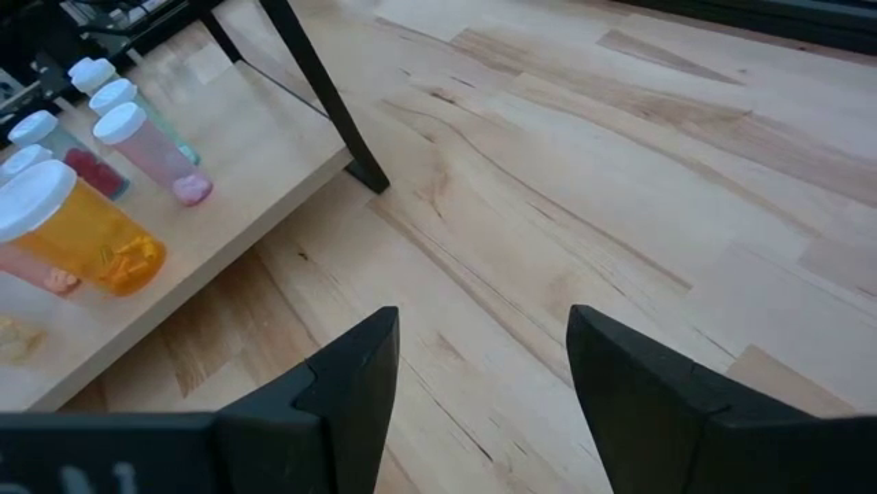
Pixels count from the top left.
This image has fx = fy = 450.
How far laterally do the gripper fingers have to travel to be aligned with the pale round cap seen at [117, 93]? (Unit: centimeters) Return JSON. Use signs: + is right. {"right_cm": -19.9}
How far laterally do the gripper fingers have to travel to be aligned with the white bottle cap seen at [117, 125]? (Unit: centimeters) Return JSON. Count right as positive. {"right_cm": -18.3}
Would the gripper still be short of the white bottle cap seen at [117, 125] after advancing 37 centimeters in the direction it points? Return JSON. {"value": false}
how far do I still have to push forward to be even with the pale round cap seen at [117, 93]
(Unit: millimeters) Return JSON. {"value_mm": 178}
